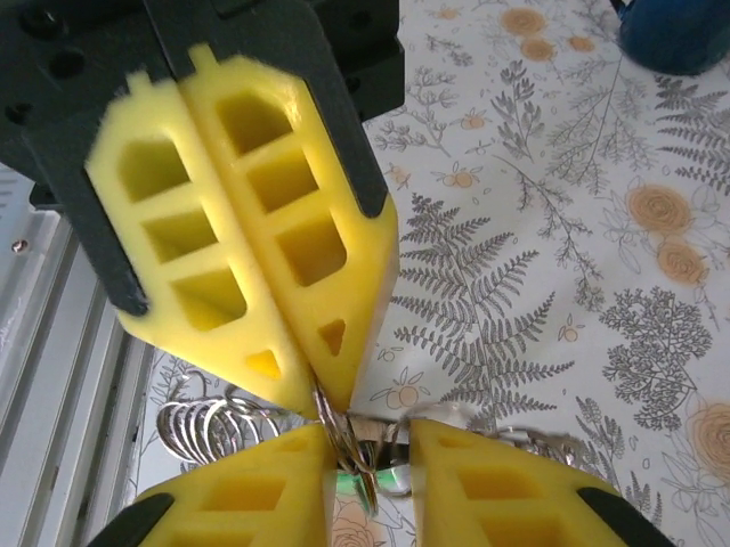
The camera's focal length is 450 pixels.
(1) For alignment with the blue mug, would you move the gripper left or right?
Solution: right
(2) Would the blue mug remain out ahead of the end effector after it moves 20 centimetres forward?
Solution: yes
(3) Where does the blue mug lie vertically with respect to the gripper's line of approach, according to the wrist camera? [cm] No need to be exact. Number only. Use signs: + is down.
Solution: -9
